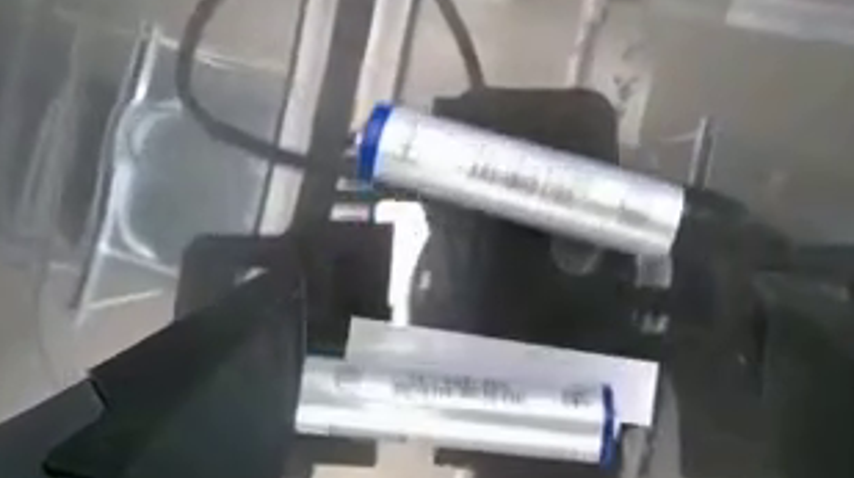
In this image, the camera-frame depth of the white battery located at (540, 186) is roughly 5 inches.
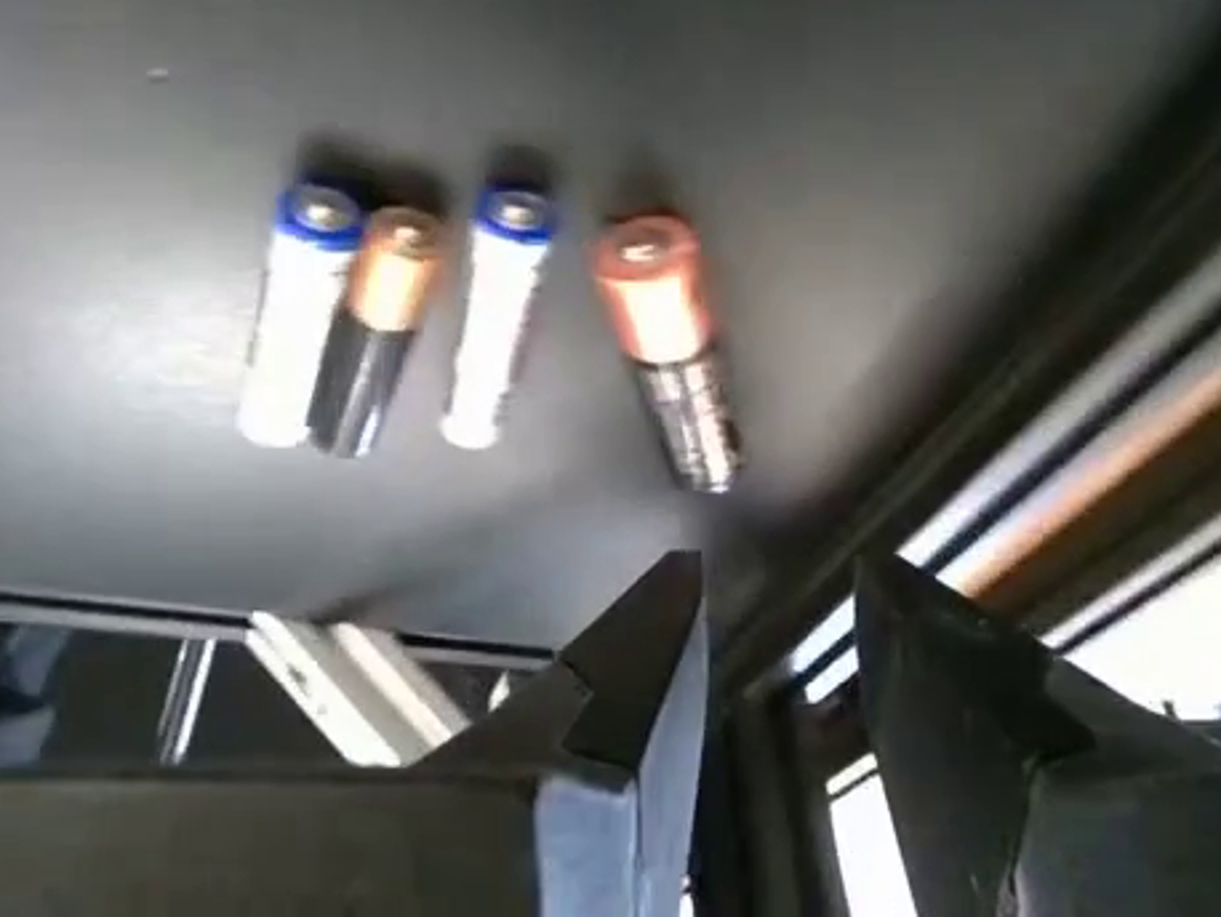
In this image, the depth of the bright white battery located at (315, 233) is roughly 4 inches.
